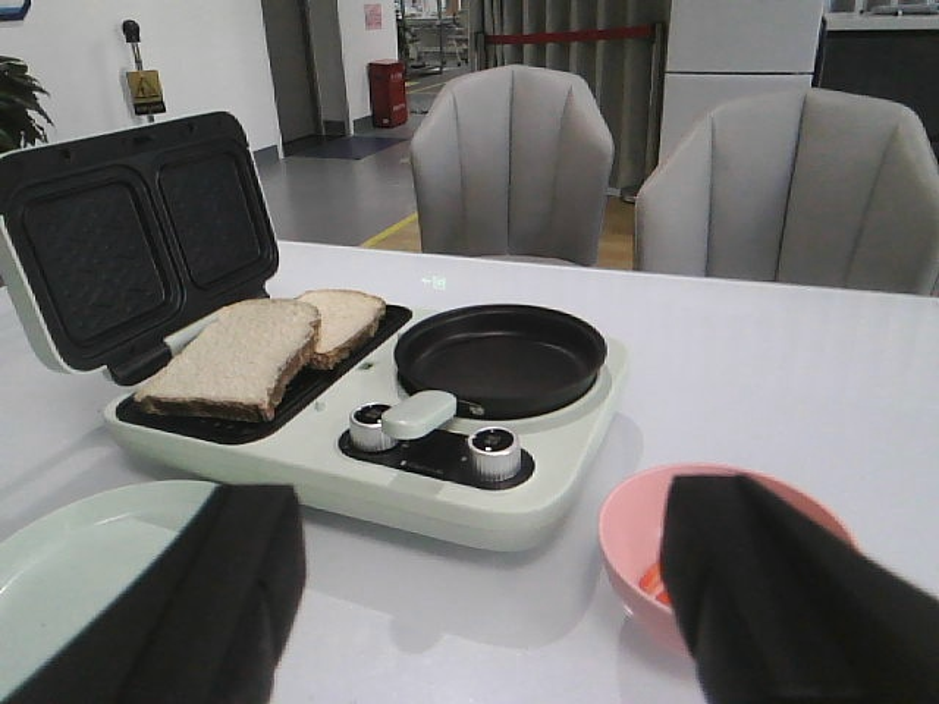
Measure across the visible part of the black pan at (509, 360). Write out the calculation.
Real size: about 15.6 cm
Edge pixels: (396, 362), (603, 362)
Size in pixels = 603 - 396 = 207 px
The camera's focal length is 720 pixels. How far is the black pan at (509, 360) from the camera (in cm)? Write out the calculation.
Distance = focal length * real size / size in pixels = 720 * 15.6 / 207 = 54.3 cm
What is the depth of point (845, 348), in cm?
71.2
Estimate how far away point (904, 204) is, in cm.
111.1
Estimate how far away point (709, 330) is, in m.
0.755
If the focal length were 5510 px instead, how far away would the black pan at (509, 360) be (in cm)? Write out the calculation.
Distance = focal length * real size / size in pixels = 5510 * 15.6 / 207 = 415.2 cm
